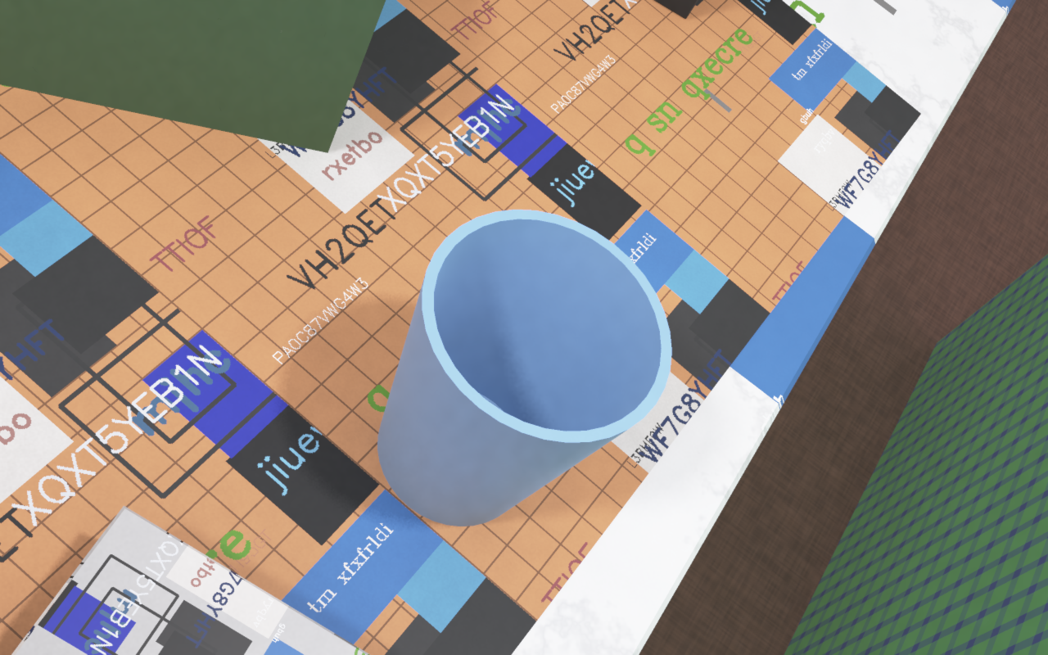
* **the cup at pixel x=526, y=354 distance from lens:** 37.9 centimeters.
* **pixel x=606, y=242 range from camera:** 34.4 centimeters.
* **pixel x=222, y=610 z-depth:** 31.2 centimeters.
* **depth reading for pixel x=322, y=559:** 35.7 centimeters.
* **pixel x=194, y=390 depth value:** 36.9 centimeters.
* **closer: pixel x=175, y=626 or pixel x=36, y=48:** Pixel x=175, y=626.
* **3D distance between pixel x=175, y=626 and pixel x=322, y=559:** 5.8 centimeters.
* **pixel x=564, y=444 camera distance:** 31.0 centimeters.
